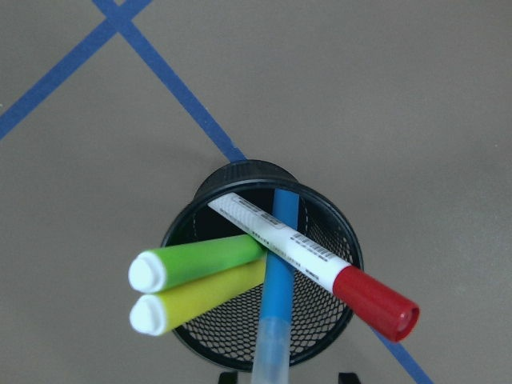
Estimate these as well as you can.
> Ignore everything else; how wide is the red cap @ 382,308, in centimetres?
Best guess: 1.5 cm.
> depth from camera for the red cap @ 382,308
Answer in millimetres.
Looks like 132 mm.
